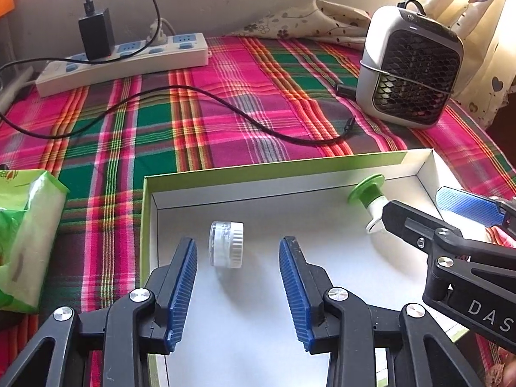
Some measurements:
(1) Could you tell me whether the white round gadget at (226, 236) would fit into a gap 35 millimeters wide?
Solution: yes
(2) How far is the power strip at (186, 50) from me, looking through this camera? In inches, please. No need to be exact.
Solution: It's 12 inches away.
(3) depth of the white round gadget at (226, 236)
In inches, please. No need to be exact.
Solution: The white round gadget at (226, 236) sits about 6 inches away.
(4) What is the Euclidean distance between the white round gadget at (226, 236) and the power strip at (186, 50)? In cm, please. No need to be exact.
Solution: My estimate is 27 centimeters.
